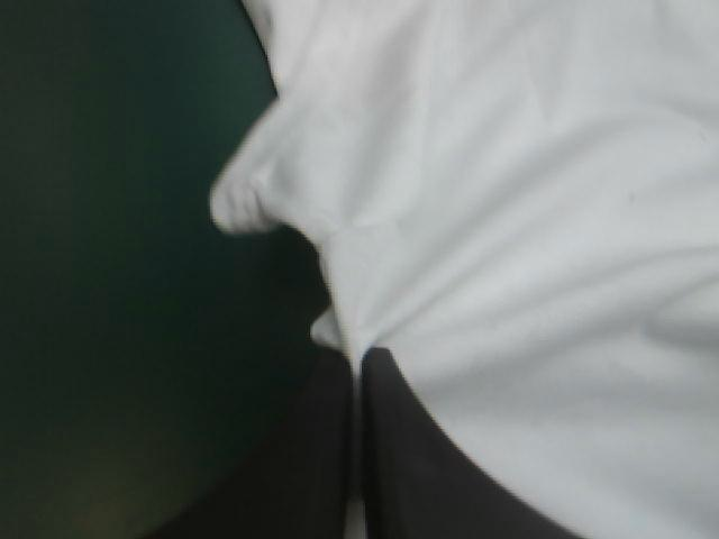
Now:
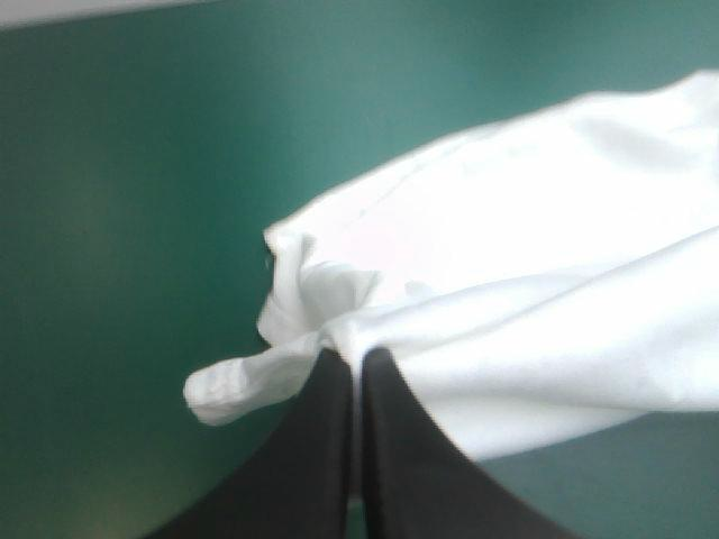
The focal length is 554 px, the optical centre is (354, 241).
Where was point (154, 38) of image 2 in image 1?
out of view
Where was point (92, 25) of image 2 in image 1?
out of view
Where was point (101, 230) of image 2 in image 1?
out of view
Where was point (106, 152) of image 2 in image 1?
out of view
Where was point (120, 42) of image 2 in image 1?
out of view
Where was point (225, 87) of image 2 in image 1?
out of view
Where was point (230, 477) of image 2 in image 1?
on the gripper
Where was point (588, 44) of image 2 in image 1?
out of view
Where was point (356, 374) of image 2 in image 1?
on the gripper
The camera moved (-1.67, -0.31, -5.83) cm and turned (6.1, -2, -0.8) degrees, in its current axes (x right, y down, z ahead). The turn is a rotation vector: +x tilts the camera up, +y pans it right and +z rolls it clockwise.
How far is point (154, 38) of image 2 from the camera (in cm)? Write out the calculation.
Same point in image 1: out of view, so can't triangulate
Estimated depth ≈ 41.1 cm
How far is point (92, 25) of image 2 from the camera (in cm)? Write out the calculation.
Same point in image 1: out of view, so can't triangulate
Estimated depth ≈ 41.9 cm
